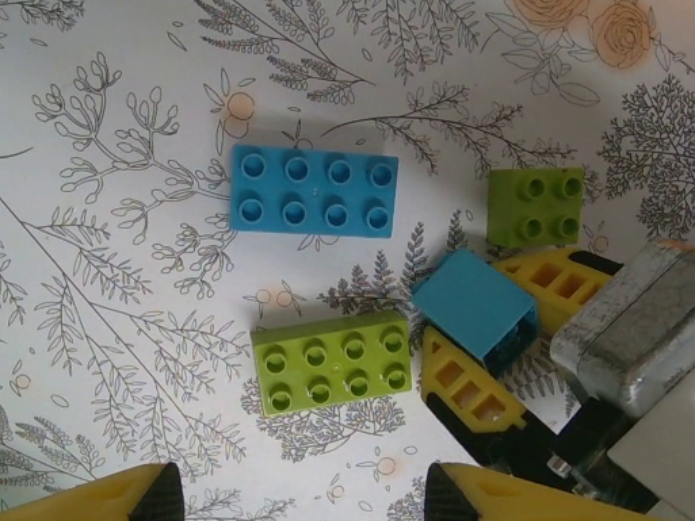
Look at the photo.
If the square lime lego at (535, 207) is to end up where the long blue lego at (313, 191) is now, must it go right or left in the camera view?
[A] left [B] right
A

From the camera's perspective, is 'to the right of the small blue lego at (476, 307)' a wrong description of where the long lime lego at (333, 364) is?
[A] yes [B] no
A

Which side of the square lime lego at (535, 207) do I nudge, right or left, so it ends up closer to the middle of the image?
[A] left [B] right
B

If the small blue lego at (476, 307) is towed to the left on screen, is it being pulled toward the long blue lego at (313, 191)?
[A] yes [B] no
A

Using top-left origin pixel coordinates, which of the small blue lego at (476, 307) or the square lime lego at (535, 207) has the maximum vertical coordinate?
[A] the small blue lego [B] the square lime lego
A

